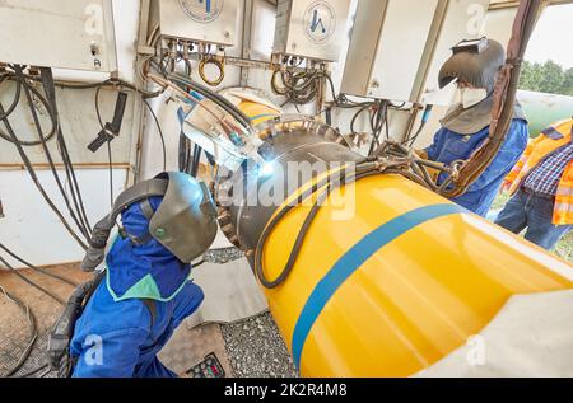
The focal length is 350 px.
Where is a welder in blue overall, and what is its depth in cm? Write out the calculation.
Location: (144, 277)
Opposite edges: (103, 376), (185, 176)
Apparent size = sqrt((185 - 103)^2 + (376 - 176)^2) = 216 px
Actual size ≈ 72.7 cm
Distance from the camera = focal length * actual size / apparent size = 350 * 72.7 / 216 = 117.8 cm
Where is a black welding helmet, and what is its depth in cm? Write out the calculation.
Location: (164, 221)
Opposite edges: (92, 237), (214, 205)
Apparent size = sqrt((214 - 92)^2 + (237 - 205)^2) = 126 px
Actual size ≈ 42.1 cm
Distance from the camera = focal length * actual size / apparent size = 350 * 42.1 / 126 = 116.9 cm
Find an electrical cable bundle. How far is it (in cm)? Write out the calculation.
Location: (298, 85)
Opposite edges: (271, 87), (329, 78)
Apparent size = sqrt((329 - 271)^2 + (87 - 78)^2) = 59 px
Actual size ≈ 40.2 cm
Distance from the camera = focal length * actual size / apparent size = 350 * 40.2 / 59 = 238.5 cm
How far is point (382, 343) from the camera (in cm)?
69.0
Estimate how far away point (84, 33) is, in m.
1.516
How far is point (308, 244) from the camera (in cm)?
90.7
